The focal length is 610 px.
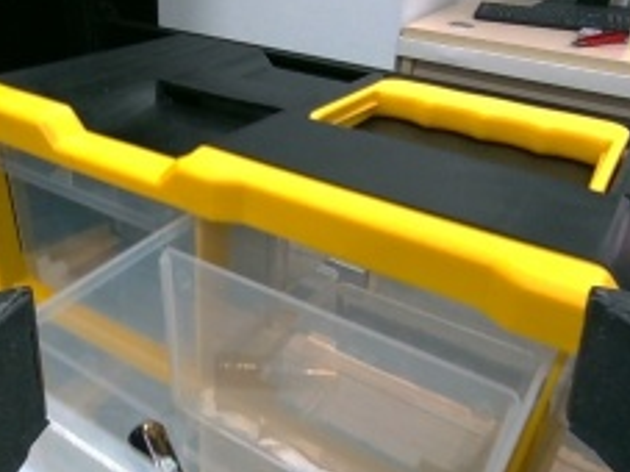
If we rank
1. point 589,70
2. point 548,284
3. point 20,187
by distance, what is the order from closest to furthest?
point 548,284 < point 20,187 < point 589,70

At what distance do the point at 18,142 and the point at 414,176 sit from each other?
6.01 inches

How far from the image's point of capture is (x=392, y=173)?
0.191 meters

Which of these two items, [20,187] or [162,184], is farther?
[20,187]

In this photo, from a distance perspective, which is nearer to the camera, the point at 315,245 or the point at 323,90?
the point at 315,245

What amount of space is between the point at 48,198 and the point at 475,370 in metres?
0.192

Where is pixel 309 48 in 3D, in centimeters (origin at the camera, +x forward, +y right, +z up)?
(145.3, -1.8, 43.8)

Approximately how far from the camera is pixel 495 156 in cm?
25.5

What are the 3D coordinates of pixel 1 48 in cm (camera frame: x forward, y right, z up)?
(116.8, -62.8, 37.6)

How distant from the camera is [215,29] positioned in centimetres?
152.5

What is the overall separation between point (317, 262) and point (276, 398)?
0.048 metres

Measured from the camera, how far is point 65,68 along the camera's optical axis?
0.274 m

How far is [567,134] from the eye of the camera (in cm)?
25.4

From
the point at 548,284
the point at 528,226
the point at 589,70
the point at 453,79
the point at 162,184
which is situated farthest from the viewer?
the point at 453,79

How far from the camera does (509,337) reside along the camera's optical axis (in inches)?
6.51

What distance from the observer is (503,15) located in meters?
1.480

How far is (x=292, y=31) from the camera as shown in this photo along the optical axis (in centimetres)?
145.2

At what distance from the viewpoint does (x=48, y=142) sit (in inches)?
8.62

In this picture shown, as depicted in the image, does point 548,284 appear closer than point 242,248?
Yes

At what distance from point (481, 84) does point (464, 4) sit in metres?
0.431

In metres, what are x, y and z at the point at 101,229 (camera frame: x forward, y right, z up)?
(0.247, -0.090, 0.003)

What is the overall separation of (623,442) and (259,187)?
11.9cm

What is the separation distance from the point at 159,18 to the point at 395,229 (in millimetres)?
1569
